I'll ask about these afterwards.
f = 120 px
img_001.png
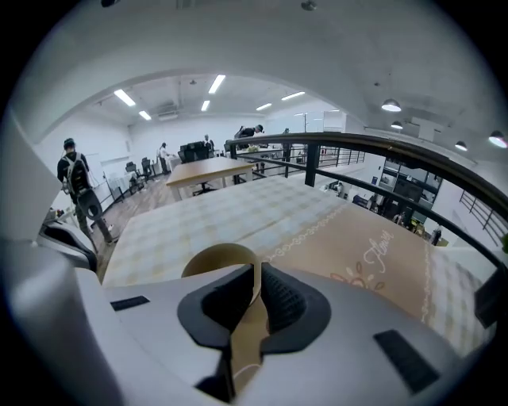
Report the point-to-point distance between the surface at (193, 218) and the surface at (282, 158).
Somewhere around 3000 millimeters.
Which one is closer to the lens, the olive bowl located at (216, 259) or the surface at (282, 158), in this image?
I'd say the olive bowl located at (216, 259).
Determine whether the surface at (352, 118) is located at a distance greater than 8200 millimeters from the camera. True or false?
False
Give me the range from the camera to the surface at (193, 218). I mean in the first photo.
Its depth is about 369 millimeters.
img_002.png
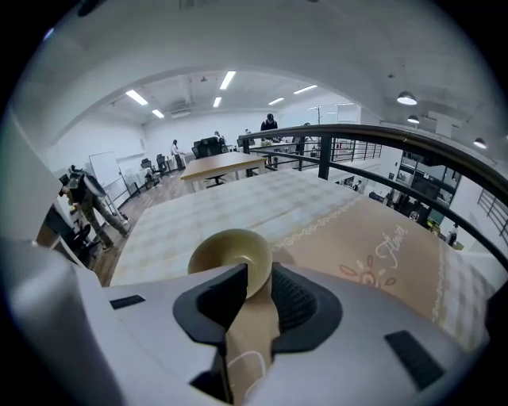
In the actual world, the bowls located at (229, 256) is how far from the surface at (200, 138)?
It comes to 5967 millimeters.
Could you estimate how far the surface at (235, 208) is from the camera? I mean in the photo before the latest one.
Somewhere near 412 millimeters.
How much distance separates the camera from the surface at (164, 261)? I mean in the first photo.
That's 220 millimeters.
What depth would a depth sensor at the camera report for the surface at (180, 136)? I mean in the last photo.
Somewhere near 4401 millimeters.
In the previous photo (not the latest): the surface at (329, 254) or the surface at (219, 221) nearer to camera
The surface at (329, 254) is in front.
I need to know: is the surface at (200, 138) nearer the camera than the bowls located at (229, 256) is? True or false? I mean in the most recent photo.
False
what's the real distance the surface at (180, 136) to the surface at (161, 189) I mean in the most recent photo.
About 2666 millimeters, straight-line.
